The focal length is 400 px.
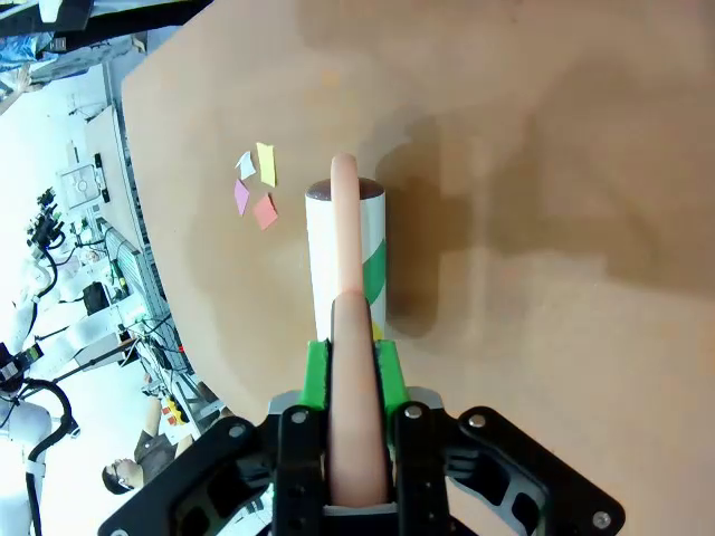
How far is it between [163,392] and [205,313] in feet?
5.466

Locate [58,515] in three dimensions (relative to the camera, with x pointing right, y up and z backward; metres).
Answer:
(-2.785, -2.236, -2.542)

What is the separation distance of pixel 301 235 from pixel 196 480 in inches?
9.23

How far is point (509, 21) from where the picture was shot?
0.140 meters

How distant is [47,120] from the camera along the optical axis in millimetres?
3573

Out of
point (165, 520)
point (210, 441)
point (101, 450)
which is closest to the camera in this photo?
point (165, 520)

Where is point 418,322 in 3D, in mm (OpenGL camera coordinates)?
(37, -29, -248)

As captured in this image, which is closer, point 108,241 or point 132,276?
point 132,276

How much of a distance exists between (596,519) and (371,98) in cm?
21.6

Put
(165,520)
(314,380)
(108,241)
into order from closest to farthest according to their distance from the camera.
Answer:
(165,520) < (314,380) < (108,241)

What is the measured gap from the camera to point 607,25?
111mm

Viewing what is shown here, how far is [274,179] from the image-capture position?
12.35 inches

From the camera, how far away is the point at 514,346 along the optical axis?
19.8 cm

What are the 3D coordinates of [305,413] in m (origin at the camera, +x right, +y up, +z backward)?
(-0.016, -0.042, -0.118)

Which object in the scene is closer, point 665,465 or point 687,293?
point 687,293

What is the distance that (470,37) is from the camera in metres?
0.156

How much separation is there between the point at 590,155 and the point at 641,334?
0.078 metres

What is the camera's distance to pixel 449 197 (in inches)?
7.82

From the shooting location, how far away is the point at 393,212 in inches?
9.14

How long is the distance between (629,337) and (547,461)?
0.088 meters

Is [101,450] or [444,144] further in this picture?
[101,450]

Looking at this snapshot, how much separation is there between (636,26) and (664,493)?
21.6cm

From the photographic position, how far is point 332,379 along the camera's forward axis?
0.470 feet
